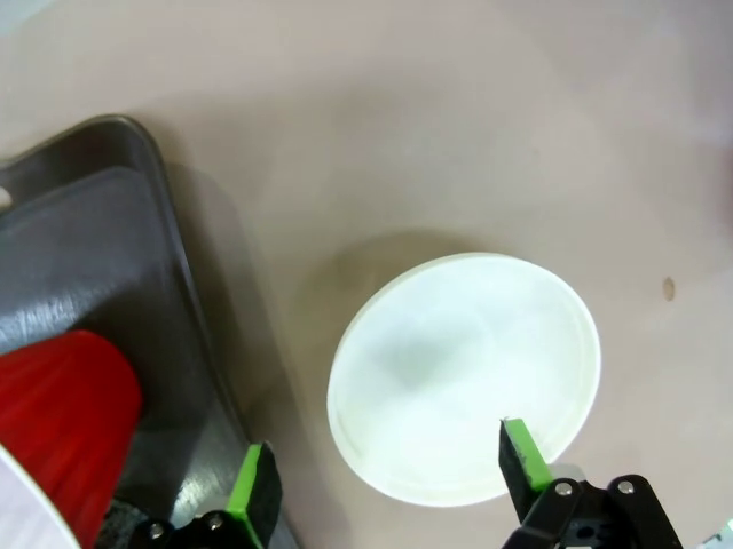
farther from lens, the spot at <601, 89> or the spot at <229, 523>:
the spot at <601, 89>
real distance the spot at <229, 523> to the spot at <354, 151>:
14.3cm
the spot at <590, 198> to the spot at <227, 447> straight line:
22.4cm
